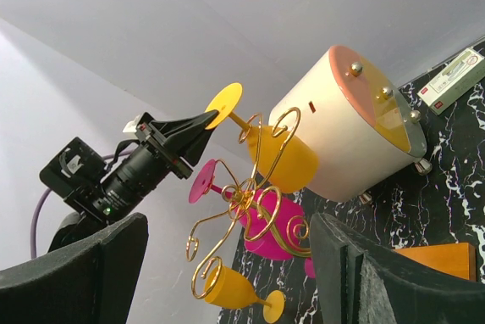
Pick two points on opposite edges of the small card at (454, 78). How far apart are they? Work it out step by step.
Real size ~ 6.1 cm
Endpoints: (444, 67), (465, 92)
Apparent size = sqrt((465 - 444)**2 + (92 - 67)**2) = 33 px
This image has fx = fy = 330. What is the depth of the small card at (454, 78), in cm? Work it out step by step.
Distance from the camera = focal length * real size / apparent size = 330 * 6.1 / 33 = 61.0 cm
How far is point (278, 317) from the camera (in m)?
0.735
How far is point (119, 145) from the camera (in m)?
0.468
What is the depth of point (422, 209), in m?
0.561
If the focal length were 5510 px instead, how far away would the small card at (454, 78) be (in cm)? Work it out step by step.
Distance from the camera = focal length * real size / apparent size = 5510 * 6.1 / 33 = 1018.5 cm
